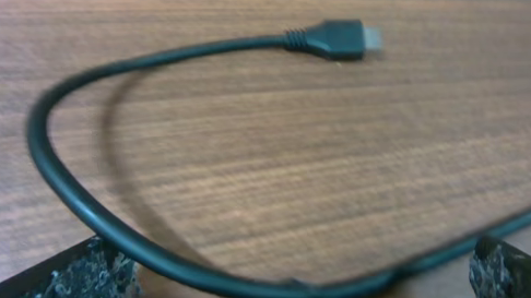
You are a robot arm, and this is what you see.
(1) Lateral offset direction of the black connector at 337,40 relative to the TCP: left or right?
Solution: right
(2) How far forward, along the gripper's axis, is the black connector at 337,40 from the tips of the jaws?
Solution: about 119mm
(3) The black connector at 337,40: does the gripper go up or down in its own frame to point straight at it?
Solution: up
